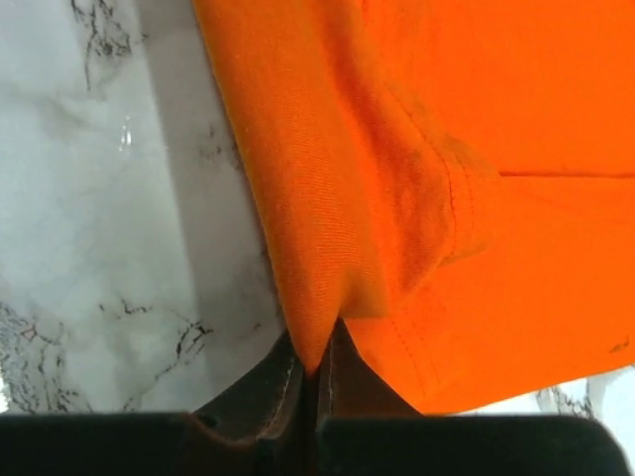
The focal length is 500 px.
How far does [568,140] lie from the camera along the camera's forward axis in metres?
0.208

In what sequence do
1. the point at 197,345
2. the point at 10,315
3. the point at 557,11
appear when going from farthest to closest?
the point at 557,11
the point at 197,345
the point at 10,315

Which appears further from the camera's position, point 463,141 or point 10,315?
point 463,141

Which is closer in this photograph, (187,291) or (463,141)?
(187,291)

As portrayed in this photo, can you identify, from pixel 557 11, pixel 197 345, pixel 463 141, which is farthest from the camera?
pixel 557 11

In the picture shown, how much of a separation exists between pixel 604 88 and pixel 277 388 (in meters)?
0.207

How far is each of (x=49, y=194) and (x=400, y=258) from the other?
0.343 feet

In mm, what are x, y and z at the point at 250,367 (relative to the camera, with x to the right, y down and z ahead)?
(-22, 43, 164)

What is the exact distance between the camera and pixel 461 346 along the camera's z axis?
0.605ft

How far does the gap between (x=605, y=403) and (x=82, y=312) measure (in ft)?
0.788

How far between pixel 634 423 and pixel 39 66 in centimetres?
30.3

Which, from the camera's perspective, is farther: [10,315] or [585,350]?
[585,350]

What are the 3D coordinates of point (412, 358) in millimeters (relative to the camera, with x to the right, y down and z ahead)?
(34, 43, 172)

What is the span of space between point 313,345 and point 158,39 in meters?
0.100

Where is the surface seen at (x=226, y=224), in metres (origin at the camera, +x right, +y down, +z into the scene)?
(-0.029, -0.004, 0.159)

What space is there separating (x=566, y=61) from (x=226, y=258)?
0.164m

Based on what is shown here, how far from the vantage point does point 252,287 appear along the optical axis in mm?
163

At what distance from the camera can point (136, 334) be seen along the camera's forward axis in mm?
150

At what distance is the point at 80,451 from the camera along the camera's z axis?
33 mm

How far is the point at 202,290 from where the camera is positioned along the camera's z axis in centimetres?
15.7

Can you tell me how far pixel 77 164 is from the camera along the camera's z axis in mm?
142

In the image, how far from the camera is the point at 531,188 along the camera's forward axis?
19.8 centimetres

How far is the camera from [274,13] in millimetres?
139
